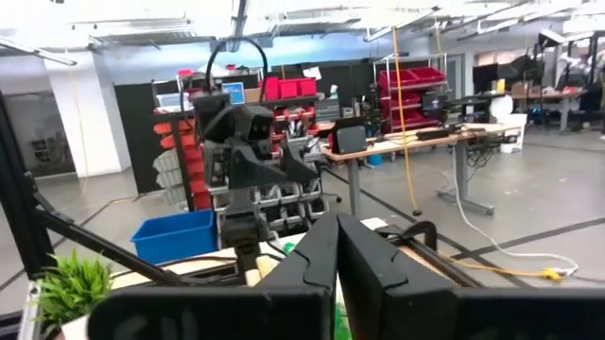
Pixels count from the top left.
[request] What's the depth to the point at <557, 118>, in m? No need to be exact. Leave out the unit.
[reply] 5.41
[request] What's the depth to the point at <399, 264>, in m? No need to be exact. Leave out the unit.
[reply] 0.07
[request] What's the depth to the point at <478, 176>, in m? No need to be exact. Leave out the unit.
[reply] 3.85
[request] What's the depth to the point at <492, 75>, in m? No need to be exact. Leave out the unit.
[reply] 5.00
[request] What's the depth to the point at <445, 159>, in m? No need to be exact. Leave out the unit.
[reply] 4.89
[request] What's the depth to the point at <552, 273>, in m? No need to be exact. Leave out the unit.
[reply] 1.83
